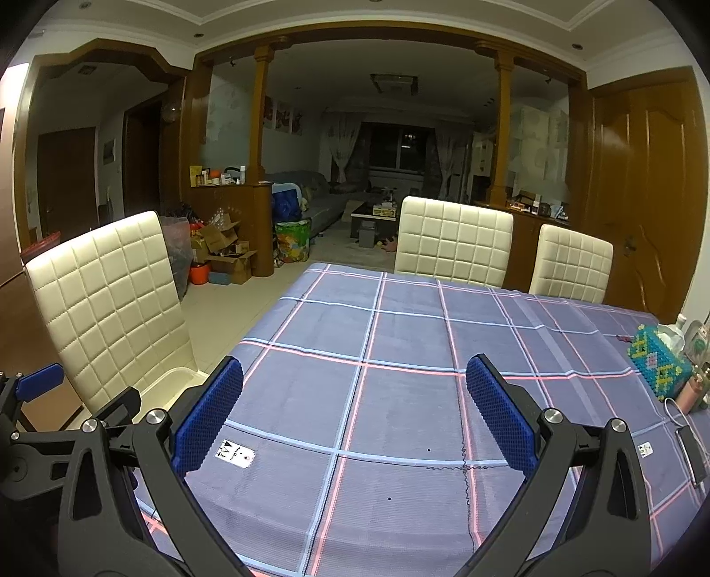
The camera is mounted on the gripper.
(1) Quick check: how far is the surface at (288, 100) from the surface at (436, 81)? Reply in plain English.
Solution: Straight-line distance, the surface at (288, 100) to the surface at (436, 81): 2.41 meters.
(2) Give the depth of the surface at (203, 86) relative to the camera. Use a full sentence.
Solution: The photo places the surface at (203, 86) at a depth of 1.94 meters.
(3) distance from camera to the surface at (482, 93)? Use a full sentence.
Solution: Along the camera's viewing axis, the surface at (482, 93) is 3.00 meters out.
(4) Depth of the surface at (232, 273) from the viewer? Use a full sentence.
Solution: In camera coordinates, the surface at (232, 273) has a depth of 2.29 meters.
